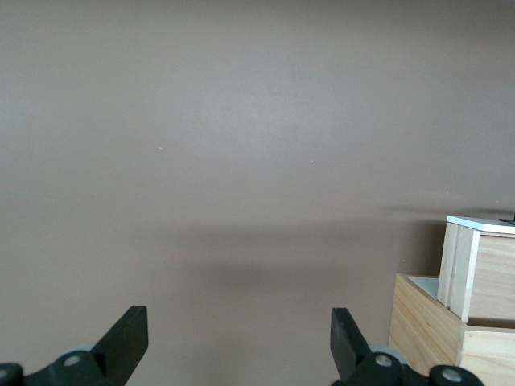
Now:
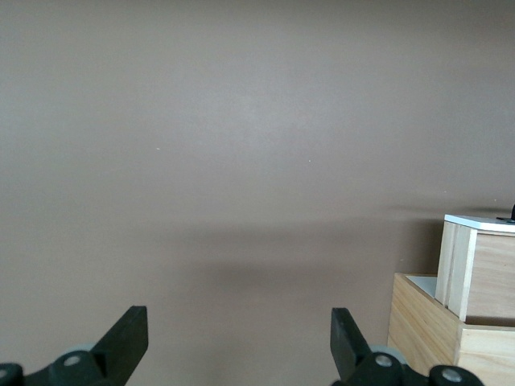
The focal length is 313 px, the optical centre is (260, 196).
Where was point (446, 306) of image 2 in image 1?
[448, 308]
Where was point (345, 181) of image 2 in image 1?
[347, 181]
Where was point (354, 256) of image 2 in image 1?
[355, 256]
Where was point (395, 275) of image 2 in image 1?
[396, 276]
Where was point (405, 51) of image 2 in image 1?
[408, 52]
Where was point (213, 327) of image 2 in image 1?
[214, 327]
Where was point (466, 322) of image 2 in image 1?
[468, 323]
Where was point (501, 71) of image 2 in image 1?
[504, 73]
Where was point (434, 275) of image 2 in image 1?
[436, 276]
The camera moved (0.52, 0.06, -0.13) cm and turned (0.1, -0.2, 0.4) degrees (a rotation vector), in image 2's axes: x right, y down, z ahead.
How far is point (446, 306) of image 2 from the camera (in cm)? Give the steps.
Same point in image 1: (448, 308)
Lens distortion: small
Without the rotation = (448, 308) rotated by (-0.1, 0.2, -0.4) degrees = (450, 308)
Parallax in x = 450 - 446 = 4 px, too small to triangulate
Depth ≈ 46.3 cm
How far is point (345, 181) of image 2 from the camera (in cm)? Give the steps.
Same point in image 1: (347, 181)
Lens distortion: small
Without the rotation = (347, 181) rotated by (-0.1, 0.2, -0.4) degrees = (348, 181)
Parallax in x = 348 - 345 = 3 px, too small to triangulate
Depth ≈ 57.4 cm
